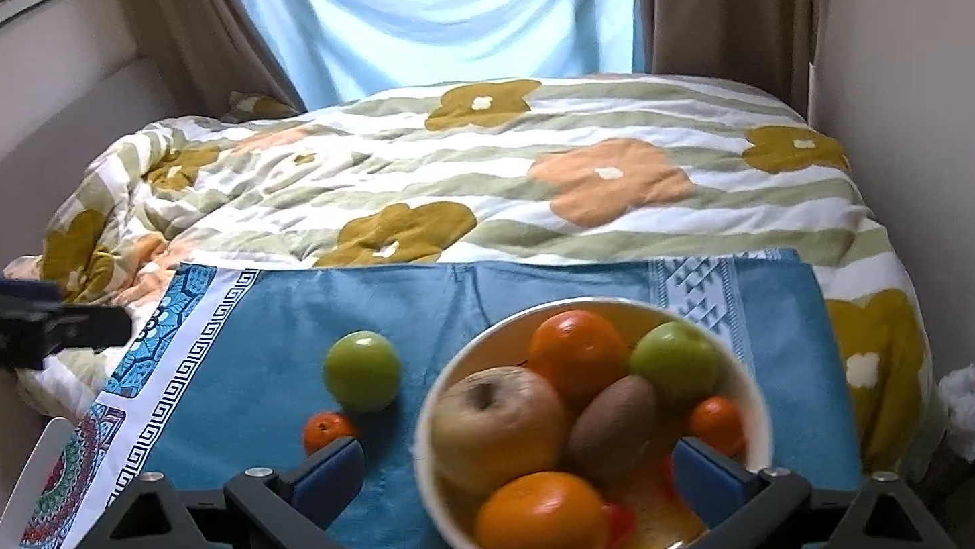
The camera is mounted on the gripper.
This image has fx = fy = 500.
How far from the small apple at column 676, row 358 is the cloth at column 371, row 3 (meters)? around 1.633m
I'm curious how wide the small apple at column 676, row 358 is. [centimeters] around 5.3cm
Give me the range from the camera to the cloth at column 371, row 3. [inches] around 53.8in
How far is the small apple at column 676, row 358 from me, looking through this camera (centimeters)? around 27.8cm
